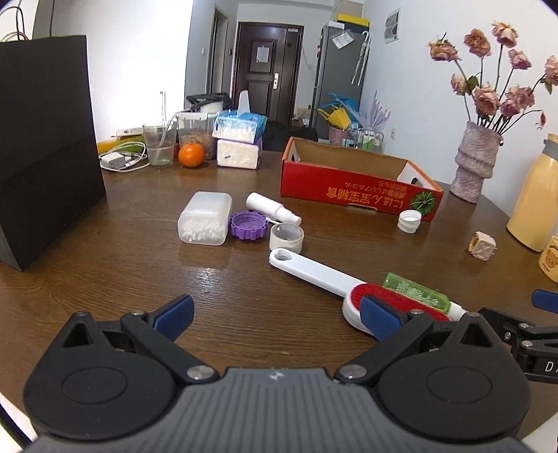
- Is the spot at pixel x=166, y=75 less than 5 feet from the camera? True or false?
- false
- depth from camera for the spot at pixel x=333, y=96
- 8.2 feet
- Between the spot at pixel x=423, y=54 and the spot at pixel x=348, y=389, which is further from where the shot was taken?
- the spot at pixel x=423, y=54
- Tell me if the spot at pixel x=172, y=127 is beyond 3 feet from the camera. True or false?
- false
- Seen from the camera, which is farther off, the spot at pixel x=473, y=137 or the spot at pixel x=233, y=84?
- the spot at pixel x=233, y=84
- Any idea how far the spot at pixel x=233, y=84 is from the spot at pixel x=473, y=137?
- 15.0 feet
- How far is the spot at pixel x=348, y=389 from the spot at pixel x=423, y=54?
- 6.5 feet
